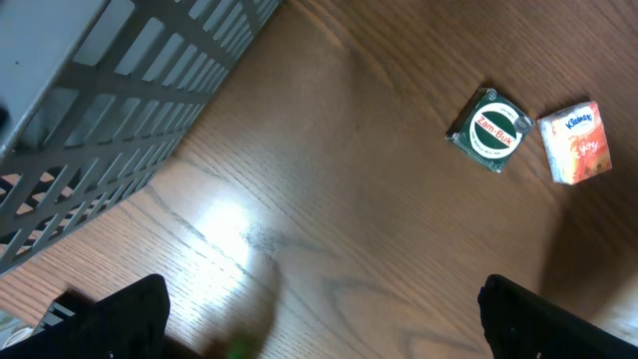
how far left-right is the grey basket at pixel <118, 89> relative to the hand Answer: 8.8 centimeters left
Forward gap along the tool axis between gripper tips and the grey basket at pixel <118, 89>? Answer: 7.3 centimeters
